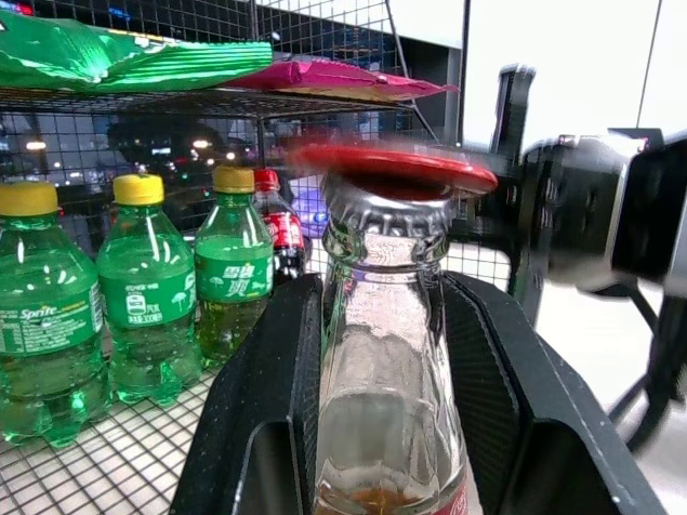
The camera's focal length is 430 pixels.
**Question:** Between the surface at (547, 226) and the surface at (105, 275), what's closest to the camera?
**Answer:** surface at (547, 226)

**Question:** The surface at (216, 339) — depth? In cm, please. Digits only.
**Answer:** 35

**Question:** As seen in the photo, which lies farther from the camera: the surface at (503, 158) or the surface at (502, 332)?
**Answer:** surface at (503, 158)

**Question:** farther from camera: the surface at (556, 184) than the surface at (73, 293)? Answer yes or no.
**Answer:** no

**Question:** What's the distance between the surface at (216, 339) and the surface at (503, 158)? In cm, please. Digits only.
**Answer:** 27

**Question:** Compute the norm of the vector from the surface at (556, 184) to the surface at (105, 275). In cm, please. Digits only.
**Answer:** 26

